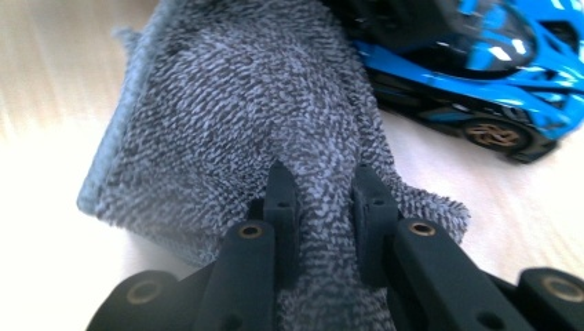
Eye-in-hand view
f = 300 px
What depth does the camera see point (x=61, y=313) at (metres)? 0.120 m.
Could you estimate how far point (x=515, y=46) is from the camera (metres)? 0.109 m.
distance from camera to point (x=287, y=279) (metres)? 0.071 m.
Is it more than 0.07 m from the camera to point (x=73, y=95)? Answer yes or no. Yes.
